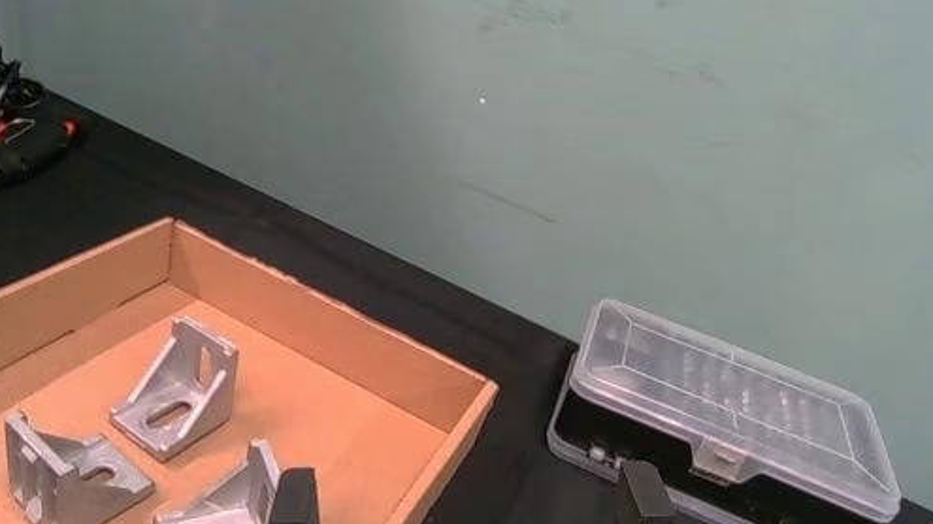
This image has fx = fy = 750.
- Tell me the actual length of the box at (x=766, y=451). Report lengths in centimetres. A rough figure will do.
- 16 centimeters
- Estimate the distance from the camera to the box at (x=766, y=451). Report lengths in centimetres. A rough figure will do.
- 34 centimeters
